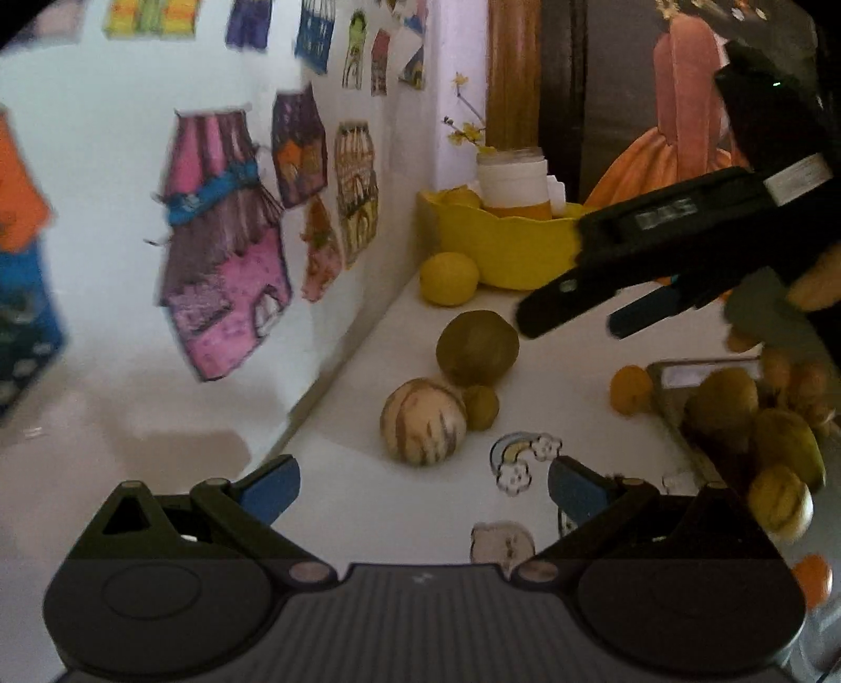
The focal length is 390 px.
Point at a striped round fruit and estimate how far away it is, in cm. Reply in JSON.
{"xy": [423, 422], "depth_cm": 20.4}
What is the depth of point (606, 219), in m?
0.118
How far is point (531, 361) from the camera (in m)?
0.321
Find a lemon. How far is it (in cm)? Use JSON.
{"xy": [450, 278], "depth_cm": 38.5}
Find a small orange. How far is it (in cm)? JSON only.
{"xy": [629, 390], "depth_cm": 25.4}
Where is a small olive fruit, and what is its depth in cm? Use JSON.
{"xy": [481, 407], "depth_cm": 24.3}
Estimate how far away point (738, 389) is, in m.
0.206
